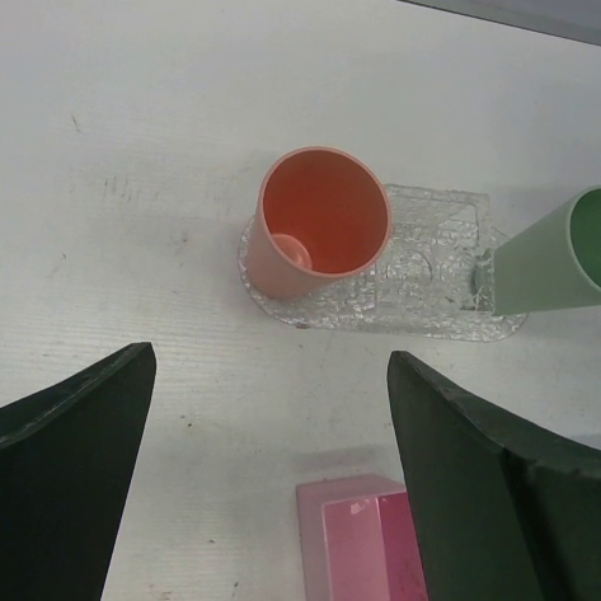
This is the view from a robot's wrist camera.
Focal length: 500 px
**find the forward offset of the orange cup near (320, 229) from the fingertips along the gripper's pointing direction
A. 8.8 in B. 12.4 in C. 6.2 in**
A

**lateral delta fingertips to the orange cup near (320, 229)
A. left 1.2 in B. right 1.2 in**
B

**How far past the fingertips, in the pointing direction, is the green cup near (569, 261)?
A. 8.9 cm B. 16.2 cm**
B

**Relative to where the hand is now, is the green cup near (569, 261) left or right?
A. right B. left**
A

